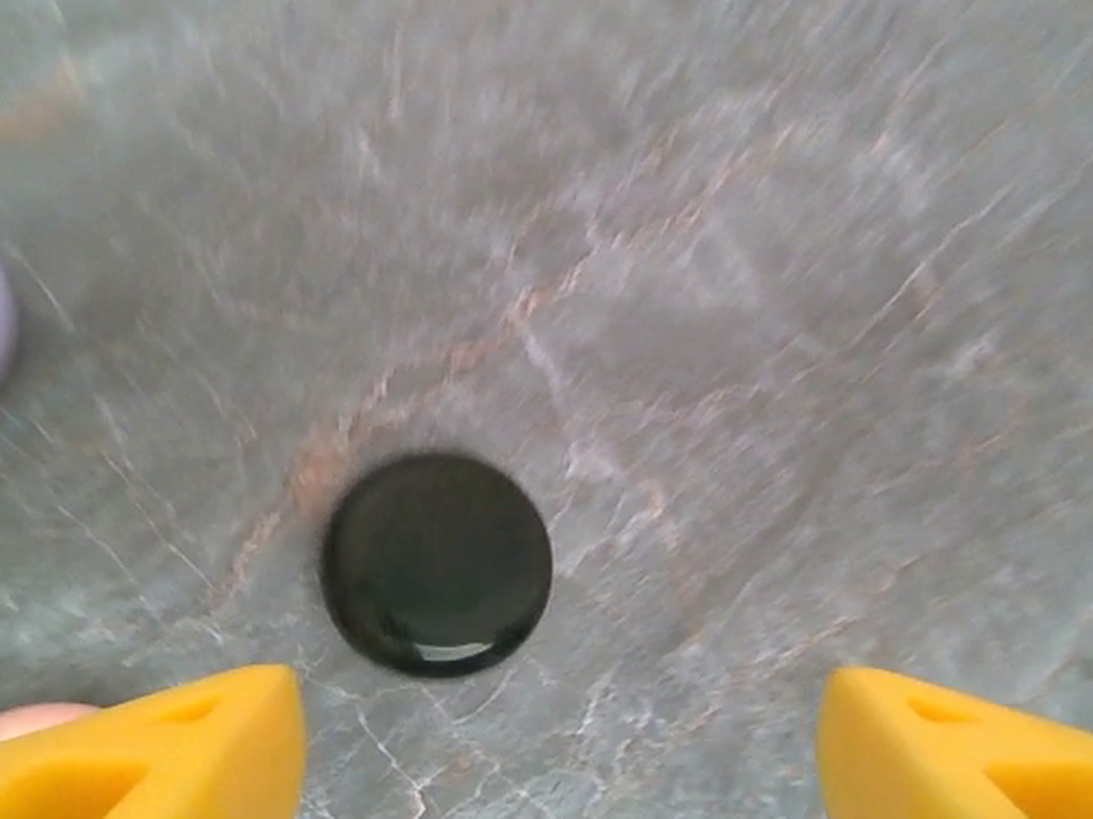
**The desk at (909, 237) is how far from the camera? I need it in metres. Tell me briefly.**
Maybe 0.274 m.

**What is the Euclidean distance between the black case at (437, 561) and the desk? I need it in metres. Tell me briefly.**
0.189 m

**Looking at the picture, what's the actual width of the black case? I need it in metres. Tell me briefly.**
Something like 0.049 m.

**What's the distance from my viewpoint to the black case? I need it in metres. Tell me briefly.**
About 0.177 m from the camera.

